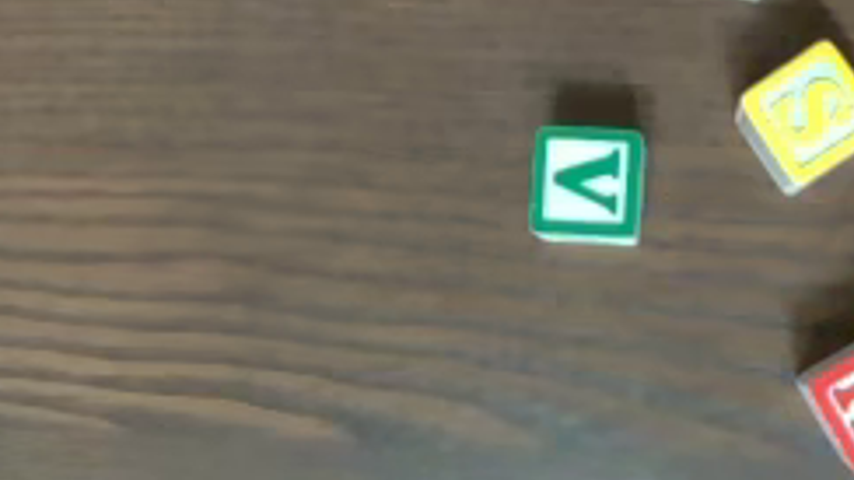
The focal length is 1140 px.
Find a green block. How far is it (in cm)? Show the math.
Pixel: (593, 159)
Edges: (584, 243), (593, 132)
Span in the image = sqrt((593 - 584)^2 + (243 - 132)^2) = 111 px
Real span: about 3.1 cm
Distance = focal length * real span / span in the image = 1140 * 3.1 / 111 = 31.8 cm
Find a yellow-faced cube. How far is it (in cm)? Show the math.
Pixel: (810, 117)
Edges: (777, 71), (837, 161)
Span in the image = sqrt((837 - 777)^2 + (161 - 71)^2) = 108 px
Real span: about 3.0 cm
Distance = focal length * real span / span in the image = 1140 * 3.0 / 108 = 31.7 cm
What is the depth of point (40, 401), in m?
0.365
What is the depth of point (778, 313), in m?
0.343
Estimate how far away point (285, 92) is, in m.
0.357
